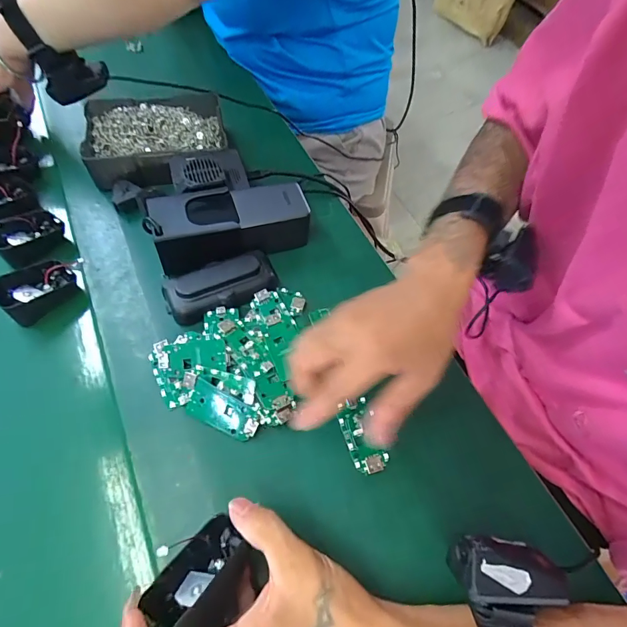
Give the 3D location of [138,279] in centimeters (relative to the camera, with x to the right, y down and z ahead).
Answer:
(-17.9, -3.4, 40.6)

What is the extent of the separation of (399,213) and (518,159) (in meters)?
1.164

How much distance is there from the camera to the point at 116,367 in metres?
0.352

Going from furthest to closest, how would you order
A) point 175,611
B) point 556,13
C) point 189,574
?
point 556,13
point 189,574
point 175,611

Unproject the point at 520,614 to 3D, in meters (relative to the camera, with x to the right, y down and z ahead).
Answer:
(0.123, 0.179, 0.237)

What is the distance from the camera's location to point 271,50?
59.3cm

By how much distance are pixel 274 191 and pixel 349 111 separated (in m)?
0.335

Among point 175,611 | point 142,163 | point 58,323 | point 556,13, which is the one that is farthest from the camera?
point 142,163

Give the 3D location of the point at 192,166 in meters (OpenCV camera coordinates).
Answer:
(-0.128, -0.155, 0.417)

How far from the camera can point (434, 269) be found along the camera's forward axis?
30.9 centimetres

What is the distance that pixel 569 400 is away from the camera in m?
0.350

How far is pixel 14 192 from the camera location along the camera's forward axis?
45.9cm

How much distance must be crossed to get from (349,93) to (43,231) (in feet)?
1.607

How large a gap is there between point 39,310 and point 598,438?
50.9cm

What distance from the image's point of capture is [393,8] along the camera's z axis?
0.618m

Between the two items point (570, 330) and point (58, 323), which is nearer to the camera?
point (570, 330)

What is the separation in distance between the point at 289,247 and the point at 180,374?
0.582ft

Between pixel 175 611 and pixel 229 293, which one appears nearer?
pixel 175 611

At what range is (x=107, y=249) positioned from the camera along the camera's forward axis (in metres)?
0.428

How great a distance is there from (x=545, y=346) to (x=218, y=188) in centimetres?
35.2

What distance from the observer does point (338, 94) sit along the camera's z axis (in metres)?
0.643

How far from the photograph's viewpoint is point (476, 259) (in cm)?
30.3

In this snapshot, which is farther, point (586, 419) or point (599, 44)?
point (586, 419)
